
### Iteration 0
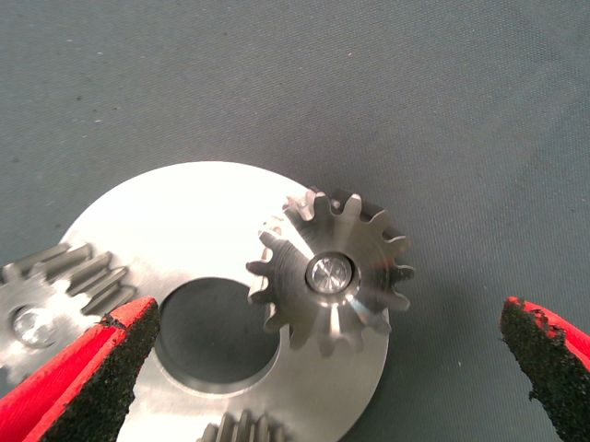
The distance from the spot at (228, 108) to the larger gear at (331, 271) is 0.074 meters.
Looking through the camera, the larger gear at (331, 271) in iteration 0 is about 0.106 meters away.

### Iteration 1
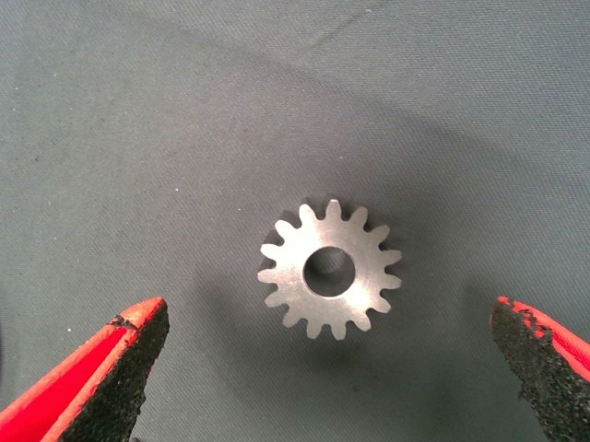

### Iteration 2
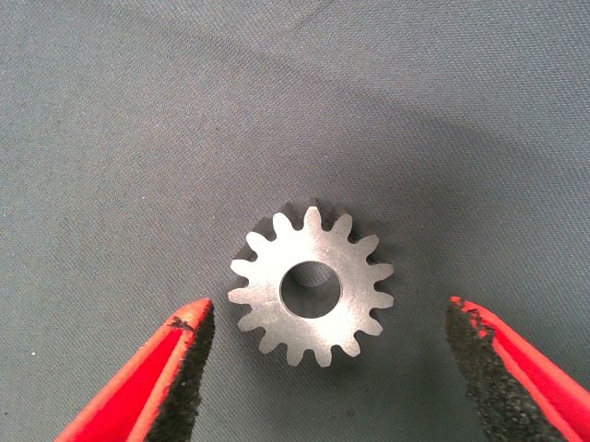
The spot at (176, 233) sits 0.118 meters from the camera.
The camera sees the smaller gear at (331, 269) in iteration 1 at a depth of 0.131 meters.

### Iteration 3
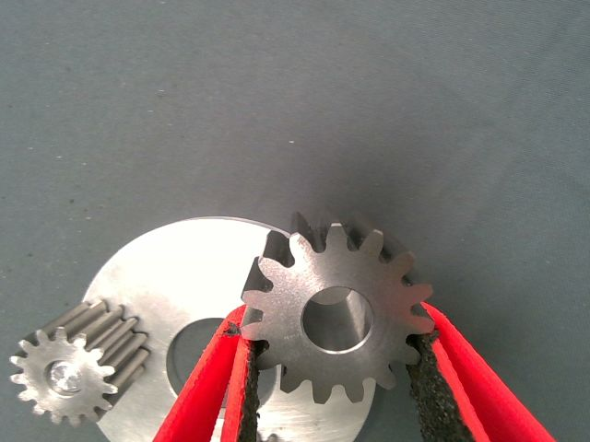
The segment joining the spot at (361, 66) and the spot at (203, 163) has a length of 0.078 meters.

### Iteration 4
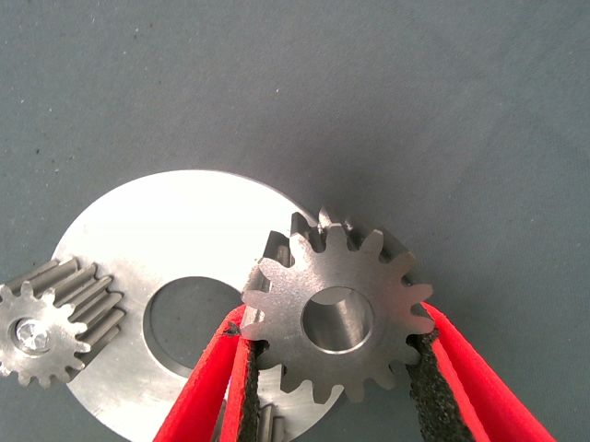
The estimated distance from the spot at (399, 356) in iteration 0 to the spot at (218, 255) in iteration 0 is 0.089 meters.
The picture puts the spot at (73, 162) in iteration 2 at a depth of 0.116 meters.
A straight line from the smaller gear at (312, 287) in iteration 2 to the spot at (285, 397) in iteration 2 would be 0.041 meters long.
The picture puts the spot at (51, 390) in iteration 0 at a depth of 0.064 meters.
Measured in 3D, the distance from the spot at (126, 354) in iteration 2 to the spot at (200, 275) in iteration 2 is 0.039 meters.
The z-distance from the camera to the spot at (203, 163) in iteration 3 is 0.152 meters.
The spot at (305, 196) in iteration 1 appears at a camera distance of 0.131 meters.
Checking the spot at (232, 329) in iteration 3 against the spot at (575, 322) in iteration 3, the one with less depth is the spot at (232, 329) in iteration 3.
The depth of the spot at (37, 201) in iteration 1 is 0.132 meters.
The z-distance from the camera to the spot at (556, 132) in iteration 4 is 0.149 meters.
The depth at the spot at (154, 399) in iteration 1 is 0.138 meters.
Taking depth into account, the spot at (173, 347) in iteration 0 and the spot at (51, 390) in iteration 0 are 0.087 meters apart.
